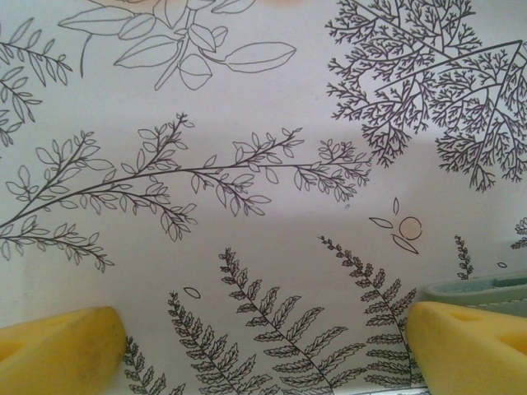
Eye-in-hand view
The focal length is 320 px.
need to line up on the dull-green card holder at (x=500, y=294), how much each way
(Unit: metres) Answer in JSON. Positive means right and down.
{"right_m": 0.064, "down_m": -0.009}
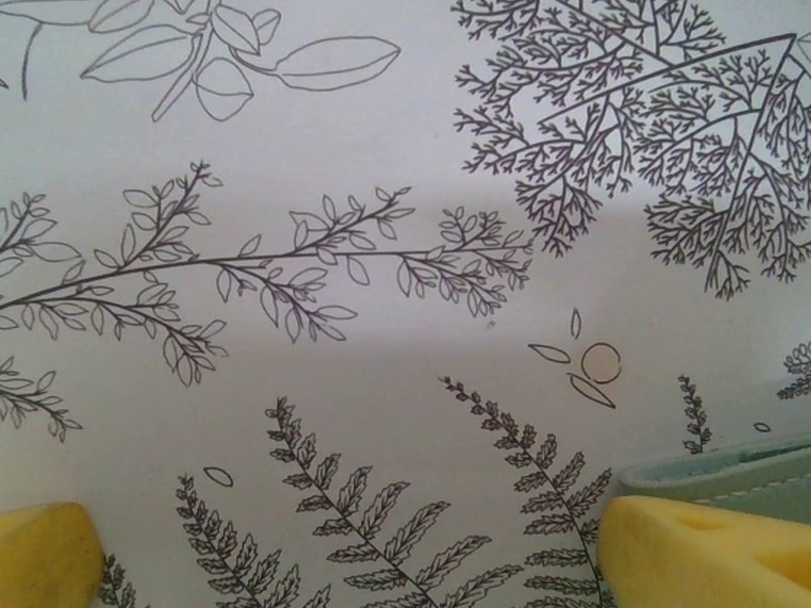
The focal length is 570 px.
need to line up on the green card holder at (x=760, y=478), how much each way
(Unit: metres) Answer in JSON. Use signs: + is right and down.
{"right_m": 0.065, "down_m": -0.007}
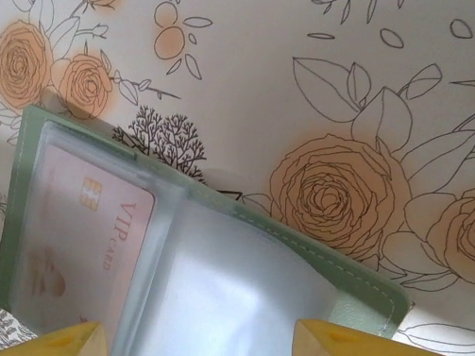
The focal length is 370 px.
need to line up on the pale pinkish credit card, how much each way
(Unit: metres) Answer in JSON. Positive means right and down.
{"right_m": -0.042, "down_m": -0.004}
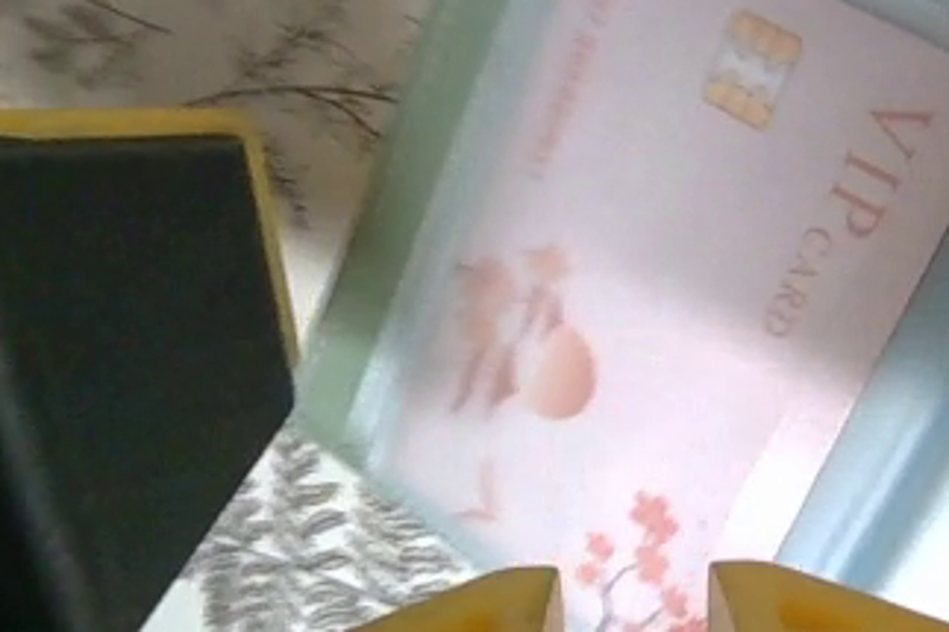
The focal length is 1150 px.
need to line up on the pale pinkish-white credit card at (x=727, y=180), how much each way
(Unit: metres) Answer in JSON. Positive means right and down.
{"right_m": 0.011, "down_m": -0.016}
